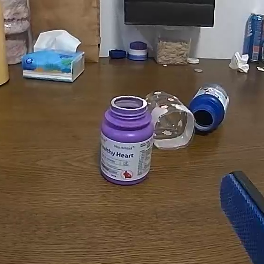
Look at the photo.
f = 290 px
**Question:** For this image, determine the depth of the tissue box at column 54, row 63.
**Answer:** 64.1 cm.

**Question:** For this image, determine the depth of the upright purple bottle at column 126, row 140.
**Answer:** 32.3 cm.

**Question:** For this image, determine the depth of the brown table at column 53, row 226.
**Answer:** 28.7 cm.

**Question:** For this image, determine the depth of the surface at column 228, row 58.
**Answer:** 94.6 cm.

